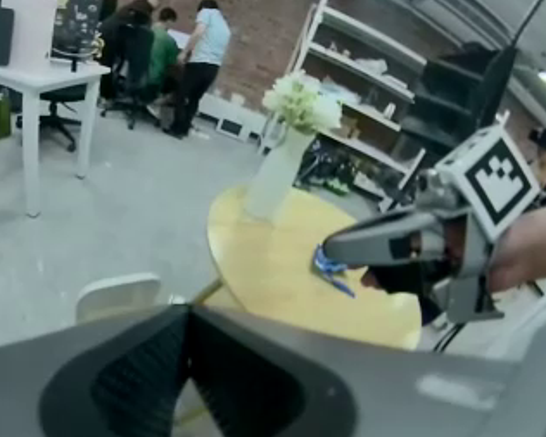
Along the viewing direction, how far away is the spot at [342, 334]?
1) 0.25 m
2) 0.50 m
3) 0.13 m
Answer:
2
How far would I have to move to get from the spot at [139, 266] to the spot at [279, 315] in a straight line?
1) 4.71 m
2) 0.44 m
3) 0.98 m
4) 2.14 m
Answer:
3
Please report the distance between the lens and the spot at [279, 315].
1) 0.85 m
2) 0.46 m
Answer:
2
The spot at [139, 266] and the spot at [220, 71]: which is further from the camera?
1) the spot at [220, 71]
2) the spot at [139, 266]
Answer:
1
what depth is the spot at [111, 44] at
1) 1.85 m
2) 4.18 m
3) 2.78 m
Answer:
1
